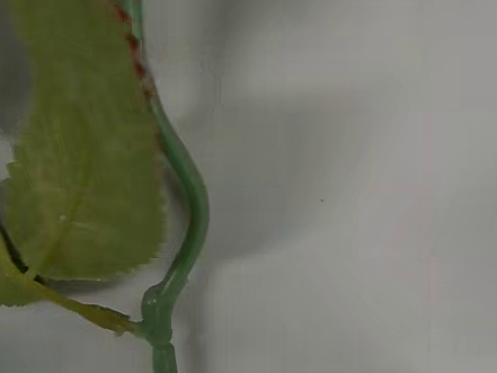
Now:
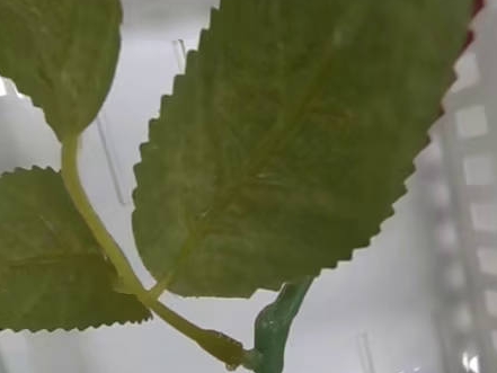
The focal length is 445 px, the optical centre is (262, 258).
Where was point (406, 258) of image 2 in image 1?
out of view
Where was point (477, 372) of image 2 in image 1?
out of view
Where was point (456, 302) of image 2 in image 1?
out of view
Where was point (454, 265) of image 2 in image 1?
out of view
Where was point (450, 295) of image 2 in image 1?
out of view
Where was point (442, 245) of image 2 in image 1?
out of view
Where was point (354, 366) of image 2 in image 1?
out of view
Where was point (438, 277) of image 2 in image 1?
out of view
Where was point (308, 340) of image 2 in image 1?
out of view
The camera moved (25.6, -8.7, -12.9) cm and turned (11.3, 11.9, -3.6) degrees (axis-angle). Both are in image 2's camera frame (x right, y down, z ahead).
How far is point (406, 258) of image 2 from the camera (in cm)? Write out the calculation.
Match in image 1: out of view, so can't triangulate
Depth by eye ≈ 25.2 cm
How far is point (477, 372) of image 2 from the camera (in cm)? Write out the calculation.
Match in image 1: out of view, so can't triangulate
Depth by eye ≈ 26.5 cm
